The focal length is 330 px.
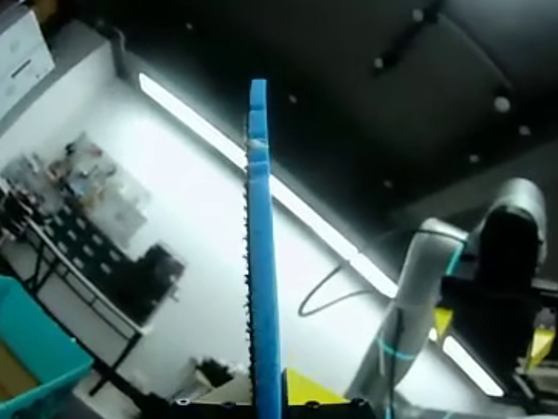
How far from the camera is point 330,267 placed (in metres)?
3.419

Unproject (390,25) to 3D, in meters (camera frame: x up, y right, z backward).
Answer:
(1.301, 0.763, -1.903)

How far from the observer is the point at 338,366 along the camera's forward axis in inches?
121.90

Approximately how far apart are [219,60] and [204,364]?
3.026 meters

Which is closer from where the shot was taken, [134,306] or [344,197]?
[134,306]

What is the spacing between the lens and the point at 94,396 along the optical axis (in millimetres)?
2041

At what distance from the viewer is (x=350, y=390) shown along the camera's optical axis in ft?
1.938

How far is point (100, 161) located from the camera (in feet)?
10.021

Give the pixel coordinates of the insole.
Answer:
[259, 316]

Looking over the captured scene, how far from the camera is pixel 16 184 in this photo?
252.0cm

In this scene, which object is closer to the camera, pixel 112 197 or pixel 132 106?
pixel 112 197

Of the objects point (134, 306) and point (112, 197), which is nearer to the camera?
point (134, 306)

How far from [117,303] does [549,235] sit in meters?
3.786

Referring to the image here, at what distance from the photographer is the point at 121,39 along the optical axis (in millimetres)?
2898

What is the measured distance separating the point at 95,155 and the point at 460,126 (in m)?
3.454

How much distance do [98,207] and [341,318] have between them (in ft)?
8.743

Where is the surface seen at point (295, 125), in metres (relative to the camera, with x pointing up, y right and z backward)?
(0.888, 0.169, -3.324)

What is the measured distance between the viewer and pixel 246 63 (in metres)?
3.047
